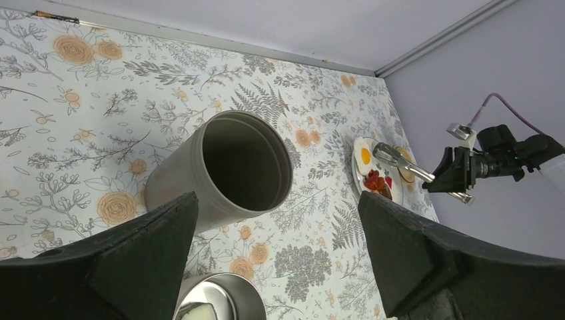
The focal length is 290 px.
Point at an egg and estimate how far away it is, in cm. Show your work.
Pixel: (362, 149)
Edge pixels: (359, 137), (367, 175)
Size in the image = √((367 − 359)² + (175 − 137)²) = 39 px
Real size ≈ 8.9 cm
Depth = focal length × real size / size in the image = 290 × 8.9 / 39 = 66.2 cm
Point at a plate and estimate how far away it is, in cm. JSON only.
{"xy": [387, 170], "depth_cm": 75.5}
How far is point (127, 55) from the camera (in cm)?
39.0
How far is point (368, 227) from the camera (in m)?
0.13
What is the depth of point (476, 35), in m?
0.78
